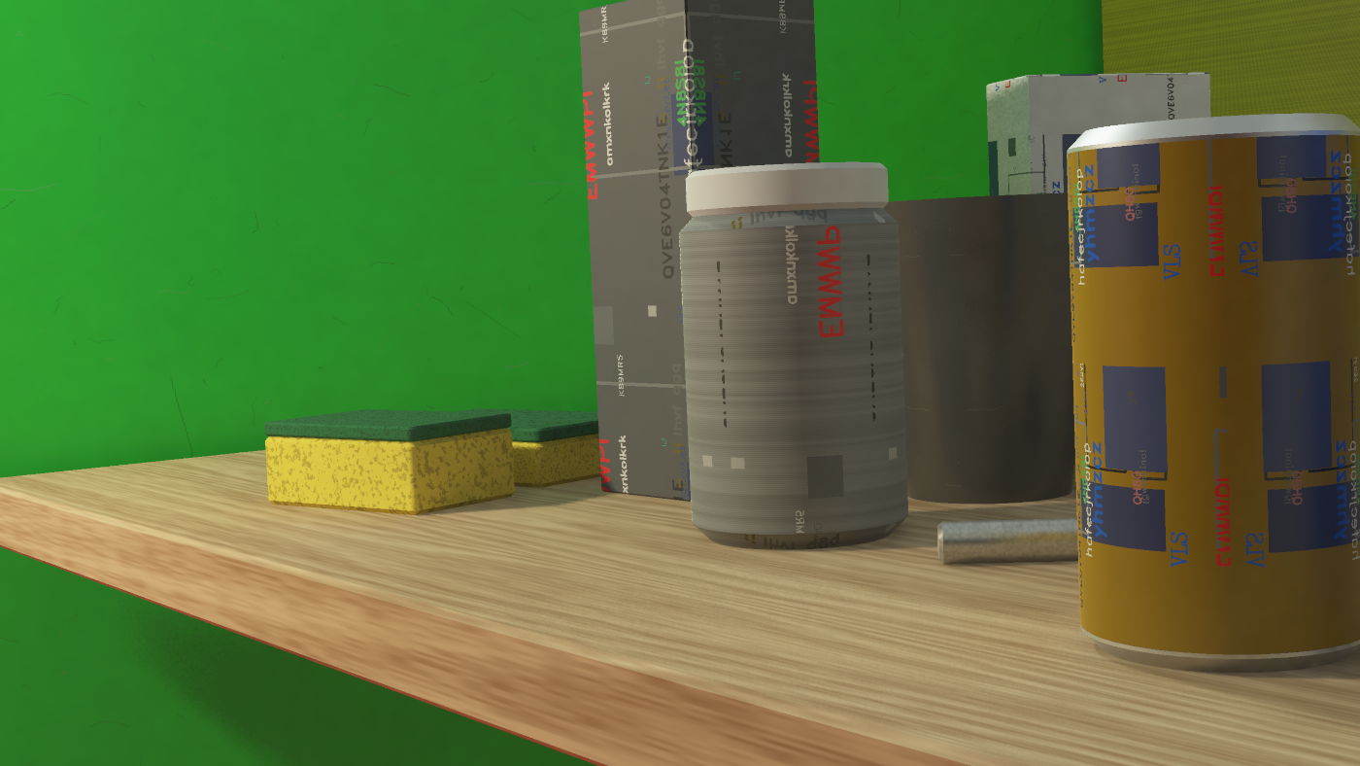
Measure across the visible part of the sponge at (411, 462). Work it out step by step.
True size ≈ 10.5 cm
Edges: (266, 459), (513, 465)
Size in the image = √((513 − 266)² + (465 − 459)²) = 247 px
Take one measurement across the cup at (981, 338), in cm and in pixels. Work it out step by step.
True size ≈ 11.5 cm
Edges: (975, 196), (989, 503)
Size in the image = √((989 − 975)² + (503 − 196)²) = 307 px
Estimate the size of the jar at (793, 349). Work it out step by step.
True size ≈ 12.4 cm
Edges: (785, 164), (802, 548)
Size in the image = √((802 − 785)² + (548 − 164)²) = 384 px
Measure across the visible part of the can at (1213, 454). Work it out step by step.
True size ≈ 12.1 cm
Edges: (1213, 117), (1213, 672)
Size in the image = 672 − 117 = 555 px
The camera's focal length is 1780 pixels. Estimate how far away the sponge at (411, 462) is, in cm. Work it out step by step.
Depth = focal length × true size ÷ size in the image = 1780 × 10.5 ÷ 247 = 75.7 cm
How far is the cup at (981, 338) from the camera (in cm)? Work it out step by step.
Depth = focal length × true size ÷ size in the image = 1780 × 11.5 ÷ 307 = 66.7 cm
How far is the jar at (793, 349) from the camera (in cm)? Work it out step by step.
Depth = focal length × true size ÷ size in the image = 1780 × 12.4 ÷ 384 = 57.5 cm
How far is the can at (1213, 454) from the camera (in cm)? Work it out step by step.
Depth = focal length × true size ÷ size in the image = 1780 × 12.1 ÷ 555 = 38.8 cm
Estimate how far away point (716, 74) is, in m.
0.696
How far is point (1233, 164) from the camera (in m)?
0.381
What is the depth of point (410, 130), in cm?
106.6
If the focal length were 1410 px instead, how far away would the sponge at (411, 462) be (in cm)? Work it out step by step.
Depth = focal length × true size ÷ size in the image = 1410 × 10.5 ÷ 247 = 59.9 cm
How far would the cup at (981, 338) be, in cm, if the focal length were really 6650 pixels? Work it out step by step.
Depth = focal length × true size ÷ size in the image = 6650 × 11.5 ÷ 307 = 249.1 cm
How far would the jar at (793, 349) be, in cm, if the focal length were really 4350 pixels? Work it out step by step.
Depth = focal length × true size ÷ size in the image = 4350 × 12.4 ÷ 384 = 140.5 cm
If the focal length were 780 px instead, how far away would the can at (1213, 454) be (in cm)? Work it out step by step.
Depth = focal length × true size ÷ size in the image = 780 × 12.1 ÷ 555 = 17.0 cm
